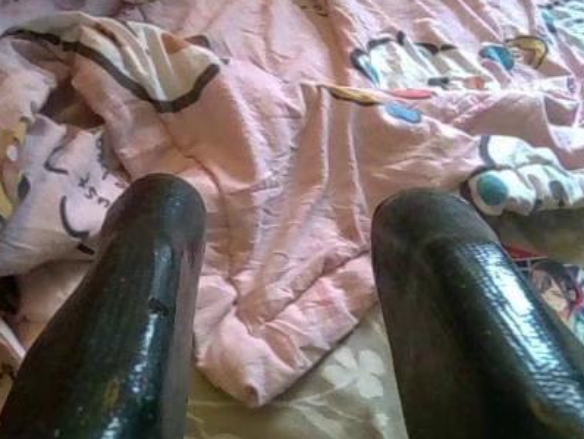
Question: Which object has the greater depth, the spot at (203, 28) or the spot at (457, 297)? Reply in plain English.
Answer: Probably the spot at (203, 28).

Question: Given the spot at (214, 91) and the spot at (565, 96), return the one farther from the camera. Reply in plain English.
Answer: The spot at (565, 96) is the farther one.

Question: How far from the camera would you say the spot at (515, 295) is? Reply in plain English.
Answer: It's about 6.9 cm away.

